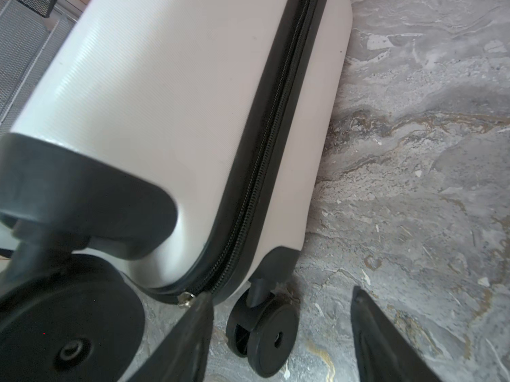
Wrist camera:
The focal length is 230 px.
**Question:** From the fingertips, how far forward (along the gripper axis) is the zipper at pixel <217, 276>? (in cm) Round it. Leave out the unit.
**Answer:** 4

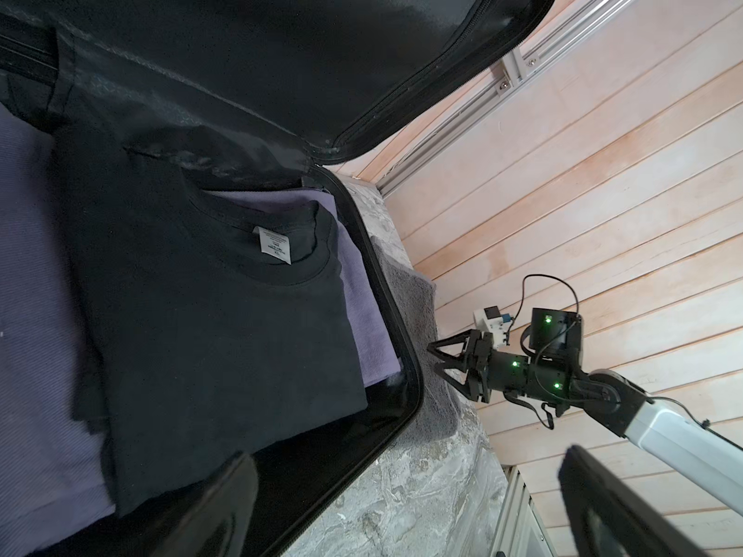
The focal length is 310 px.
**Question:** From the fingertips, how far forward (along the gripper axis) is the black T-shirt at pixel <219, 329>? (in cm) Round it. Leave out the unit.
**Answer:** 14

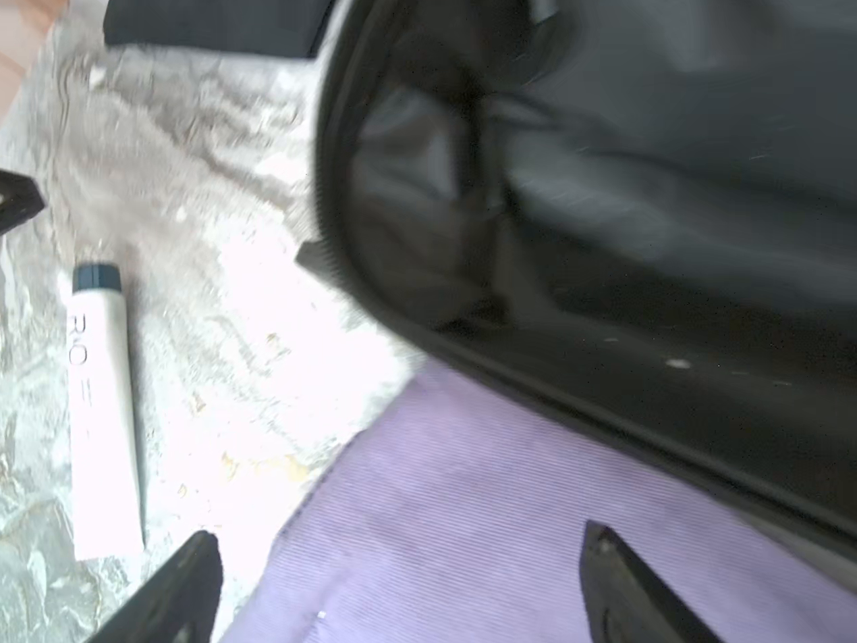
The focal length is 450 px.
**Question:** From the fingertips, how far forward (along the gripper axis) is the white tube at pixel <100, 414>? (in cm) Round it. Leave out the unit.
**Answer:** 16

